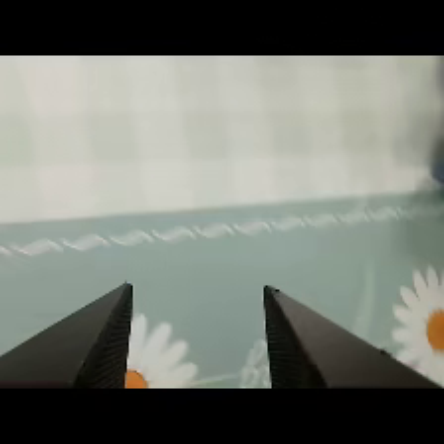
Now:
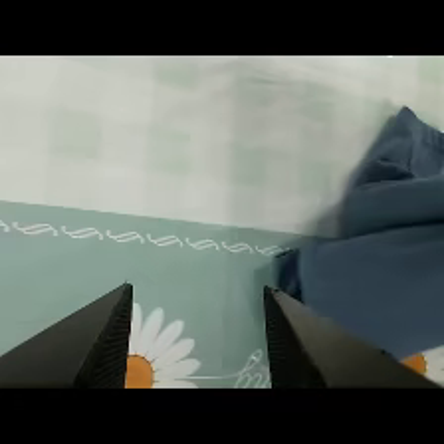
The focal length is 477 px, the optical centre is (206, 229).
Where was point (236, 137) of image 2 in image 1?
[193, 111]
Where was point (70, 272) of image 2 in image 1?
[30, 291]
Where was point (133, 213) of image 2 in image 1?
[89, 214]
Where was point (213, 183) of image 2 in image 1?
[174, 166]
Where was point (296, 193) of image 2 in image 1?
[272, 159]
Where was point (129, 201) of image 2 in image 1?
[83, 202]
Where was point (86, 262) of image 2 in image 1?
[45, 277]
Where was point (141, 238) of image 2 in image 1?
[103, 240]
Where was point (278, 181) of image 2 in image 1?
[249, 150]
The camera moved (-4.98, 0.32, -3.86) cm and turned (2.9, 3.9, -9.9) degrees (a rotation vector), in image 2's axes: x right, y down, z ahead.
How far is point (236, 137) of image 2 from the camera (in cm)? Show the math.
Match in image 1: (193, 111)
Lens distortion: small
Corrected for the turn = (193, 111) rotated by (-2.9, -3.9, 9.9) degrees = (179, 133)
Disparity in x = 179 − 236 = -57 px
Pixels from centre = 179 − 206 = -27 px
Depth = (focal length × move right − pixels from centre × move ahead) ÷ disparity = (477 × (-4.98) − (-27) × (-3.86)) ÷ (-57) = (-2375.46 − 104.22) ÷ (-57) = -2479.68 ÷ (-57) = 43.5 cm
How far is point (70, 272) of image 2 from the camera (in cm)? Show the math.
Match in image 1: (30, 291)
Lens distortion: small
Corrected for the turn = (30, 291) rotated by (-2.9, -3.9, 9.9) degrees = (-20, 283)
Disparity in x = -20 − 70 = -90 px
Pixels from centre = -20 − 206 = -226 px
Depth = (focal length × move right − pixels from centre × move ahead) ÷ disparity = (477 × (-4.98) − (-226) × (-3.86)) ÷ (-90) = (-2375.46 − 872.36) ÷ (-90) = -3247.82 ÷ (-90) = 36.1 cm
